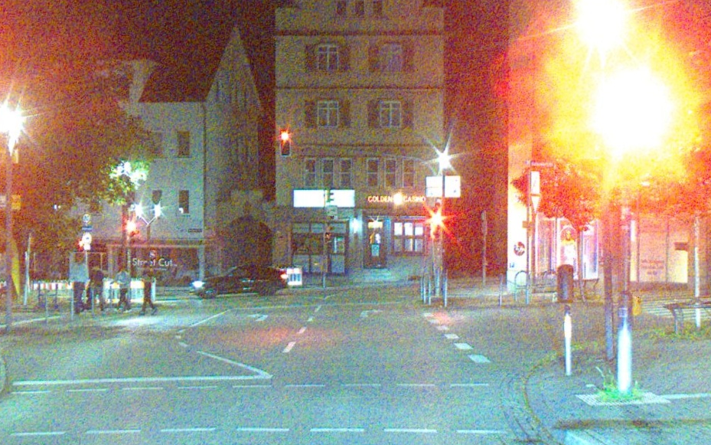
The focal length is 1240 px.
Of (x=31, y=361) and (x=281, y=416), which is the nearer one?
(x=281, y=416)

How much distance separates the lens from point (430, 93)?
2717 inches

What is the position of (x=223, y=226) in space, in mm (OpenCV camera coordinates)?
(-7485, 215, 70230)

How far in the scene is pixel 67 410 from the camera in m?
13.7

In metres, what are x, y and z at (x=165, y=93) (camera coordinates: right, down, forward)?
(-10.43, -6.74, 68.53)

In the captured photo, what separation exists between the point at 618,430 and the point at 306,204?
59.0m

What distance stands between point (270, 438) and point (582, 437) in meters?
2.80

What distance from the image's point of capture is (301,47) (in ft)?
228

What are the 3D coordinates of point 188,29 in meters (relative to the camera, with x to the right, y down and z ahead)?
(-9.78, -10.80, 73.42)

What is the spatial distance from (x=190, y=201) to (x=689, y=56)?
58432mm

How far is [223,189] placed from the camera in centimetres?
7125

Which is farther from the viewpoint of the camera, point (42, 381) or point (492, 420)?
point (42, 381)

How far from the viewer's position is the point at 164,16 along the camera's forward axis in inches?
2883

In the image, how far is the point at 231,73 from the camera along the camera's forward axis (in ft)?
239

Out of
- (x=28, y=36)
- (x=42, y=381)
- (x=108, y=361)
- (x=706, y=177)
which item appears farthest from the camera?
(x=28, y=36)

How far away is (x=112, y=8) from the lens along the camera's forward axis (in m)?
42.8

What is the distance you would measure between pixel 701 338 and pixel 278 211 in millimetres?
49605

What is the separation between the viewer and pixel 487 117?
7850 cm

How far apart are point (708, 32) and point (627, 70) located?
80cm

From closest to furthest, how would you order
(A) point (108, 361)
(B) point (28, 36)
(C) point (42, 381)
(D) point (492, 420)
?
(D) point (492, 420)
(C) point (42, 381)
(A) point (108, 361)
(B) point (28, 36)

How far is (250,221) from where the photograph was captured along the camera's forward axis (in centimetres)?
7611

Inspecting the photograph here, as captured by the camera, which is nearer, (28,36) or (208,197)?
(28,36)

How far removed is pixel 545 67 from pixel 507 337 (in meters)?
24.9
